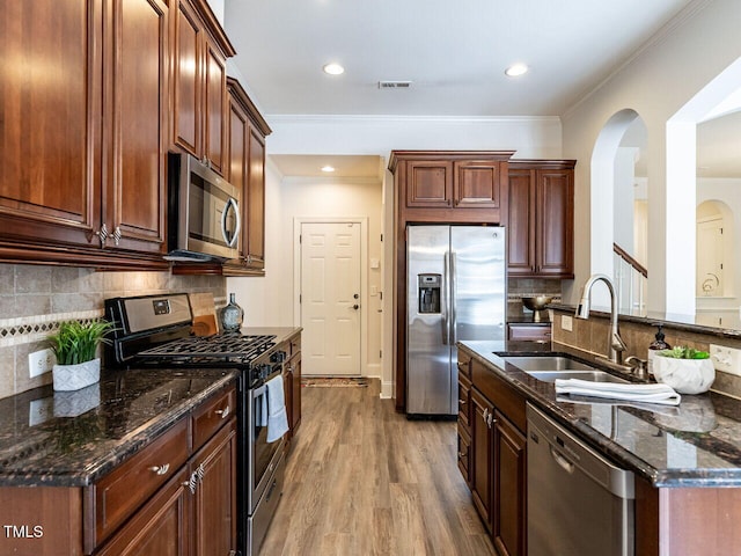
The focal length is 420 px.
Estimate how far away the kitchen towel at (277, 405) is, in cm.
209.2
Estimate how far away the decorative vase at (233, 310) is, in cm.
307.0
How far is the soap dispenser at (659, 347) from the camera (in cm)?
155.0
